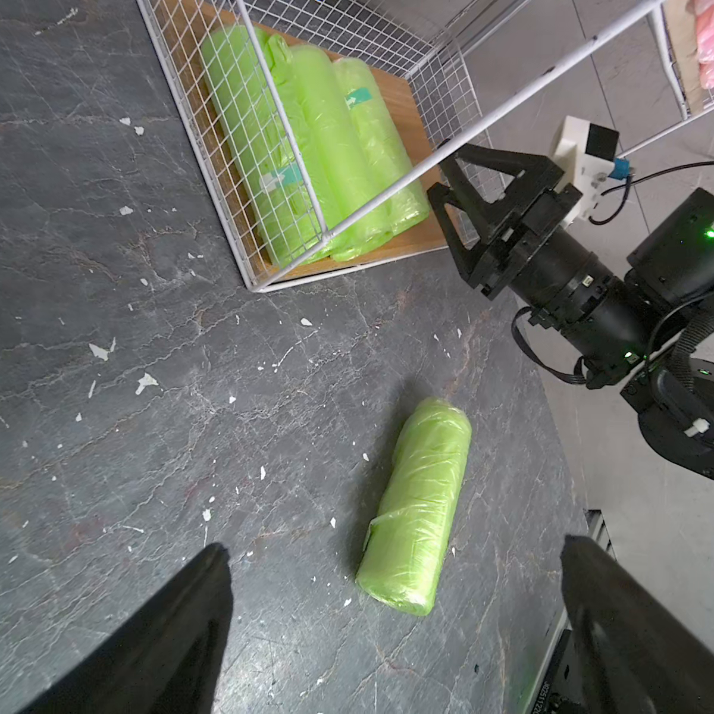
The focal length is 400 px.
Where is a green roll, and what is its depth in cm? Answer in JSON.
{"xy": [410, 529], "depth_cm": 26.4}
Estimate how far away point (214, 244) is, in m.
0.255
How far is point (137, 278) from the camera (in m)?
0.216
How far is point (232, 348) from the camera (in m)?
0.246
